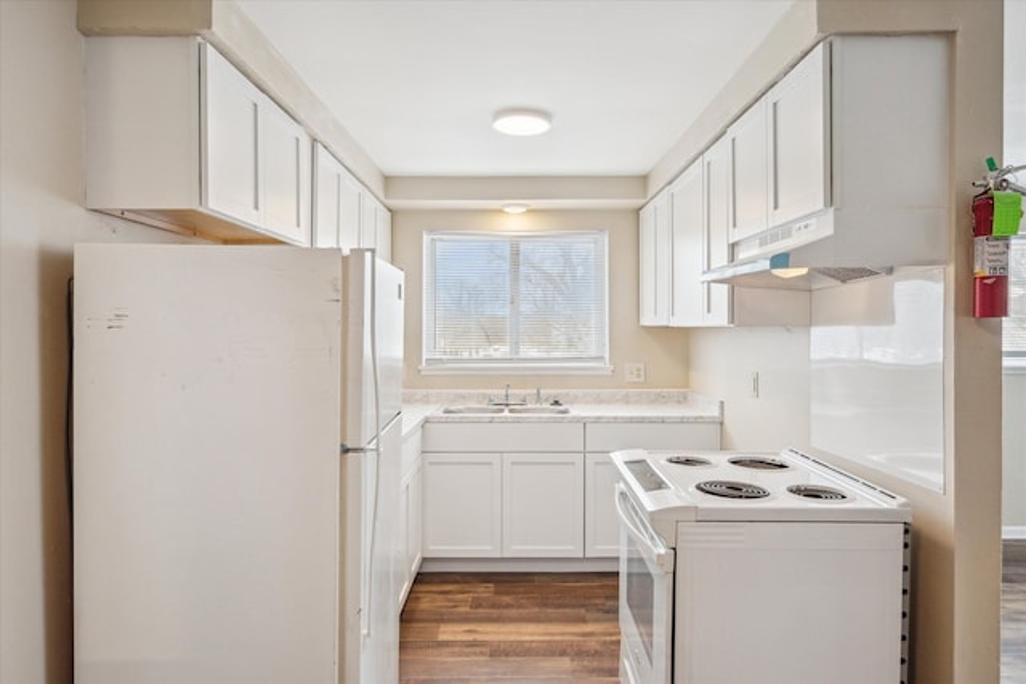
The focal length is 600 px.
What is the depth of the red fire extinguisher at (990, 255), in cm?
144.8
